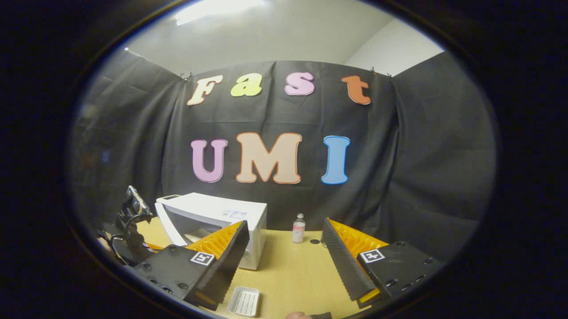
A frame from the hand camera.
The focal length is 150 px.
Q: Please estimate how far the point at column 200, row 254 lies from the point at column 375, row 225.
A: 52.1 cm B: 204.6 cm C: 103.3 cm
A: C
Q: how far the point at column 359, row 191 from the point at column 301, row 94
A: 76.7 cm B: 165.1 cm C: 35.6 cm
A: A
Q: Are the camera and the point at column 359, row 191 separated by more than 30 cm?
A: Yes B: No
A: A
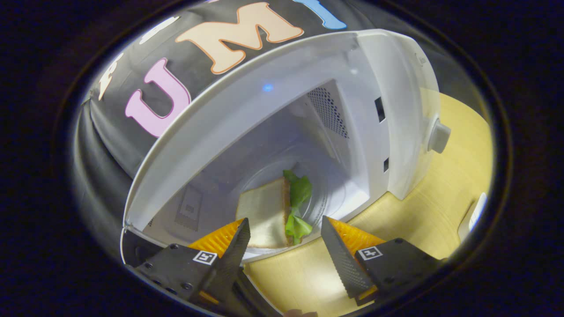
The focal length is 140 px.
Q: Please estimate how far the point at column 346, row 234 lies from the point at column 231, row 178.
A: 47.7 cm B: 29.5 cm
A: B
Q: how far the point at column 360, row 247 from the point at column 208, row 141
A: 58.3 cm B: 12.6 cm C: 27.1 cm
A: B
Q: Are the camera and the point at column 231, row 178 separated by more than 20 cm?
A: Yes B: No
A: A
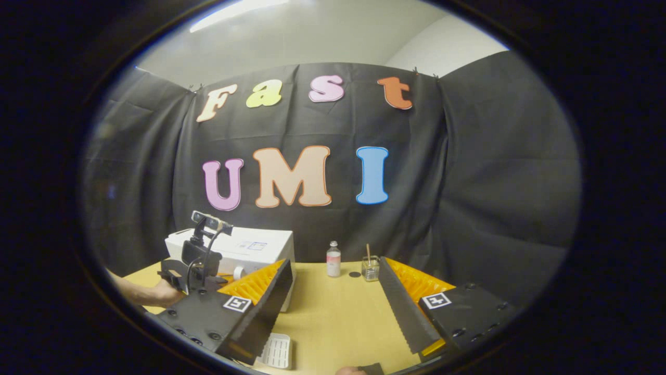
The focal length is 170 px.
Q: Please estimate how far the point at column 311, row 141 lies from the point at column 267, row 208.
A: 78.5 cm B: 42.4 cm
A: B
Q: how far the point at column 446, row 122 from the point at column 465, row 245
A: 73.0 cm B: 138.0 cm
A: A
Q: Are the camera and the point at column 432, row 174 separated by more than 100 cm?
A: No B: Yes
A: A
